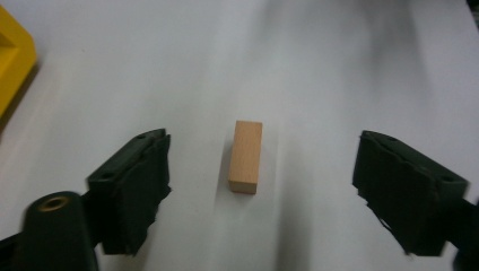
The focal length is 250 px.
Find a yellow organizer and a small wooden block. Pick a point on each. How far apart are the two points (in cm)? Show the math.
Yellow organizer: at (17, 46), depth ≈ 17.0 cm
Small wooden block: at (249, 130), depth ≈ 13.4 cm
Gap in the image plane ≈ 17.0 cm
Depth gap = 17.0 - 13.4 = 3.6 cm
Straight-line distance = sqrt(gap in the image plane^2 + depth gap^2) = sqrt(17.0^2 + 3.6^2) = 17.4 cm
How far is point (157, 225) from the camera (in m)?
0.14
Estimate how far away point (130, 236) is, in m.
0.07
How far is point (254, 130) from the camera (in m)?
0.14
